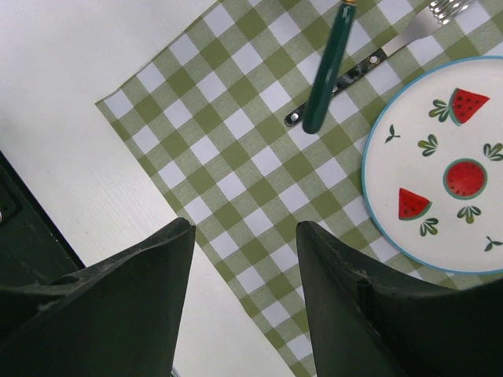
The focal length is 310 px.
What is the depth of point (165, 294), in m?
0.101
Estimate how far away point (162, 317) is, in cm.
9.8
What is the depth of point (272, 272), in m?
0.349
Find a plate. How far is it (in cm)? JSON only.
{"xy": [432, 169], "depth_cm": 30.5}
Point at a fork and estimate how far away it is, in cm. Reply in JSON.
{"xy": [441, 12], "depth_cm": 29.0}
